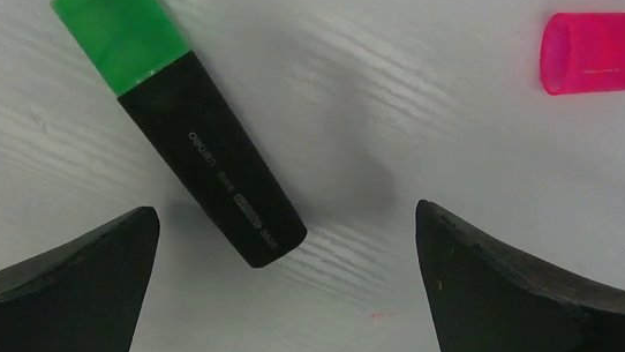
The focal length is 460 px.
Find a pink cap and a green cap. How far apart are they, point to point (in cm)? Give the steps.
Pink cap: at (594, 52), depth ~ 14.4 cm
Green cap: at (110, 9), depth ~ 12.9 cm
Offset across the image ~ 14.9 cm
Depth offset = 14.4 - 12.9 = 1.5 cm
Total distance = sqrt(offset across the image**2 + depth offset**2) = sqrt(14.9**2 + 1.5**2) = 15.0 cm
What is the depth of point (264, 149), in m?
0.158
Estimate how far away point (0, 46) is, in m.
0.143
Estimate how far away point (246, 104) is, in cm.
15.3
